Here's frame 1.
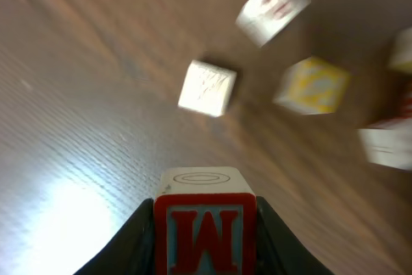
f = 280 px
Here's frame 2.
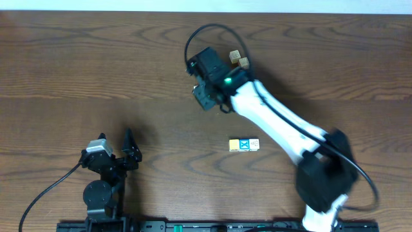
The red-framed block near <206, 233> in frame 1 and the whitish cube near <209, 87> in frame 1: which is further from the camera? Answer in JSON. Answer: {"result": "whitish cube"}
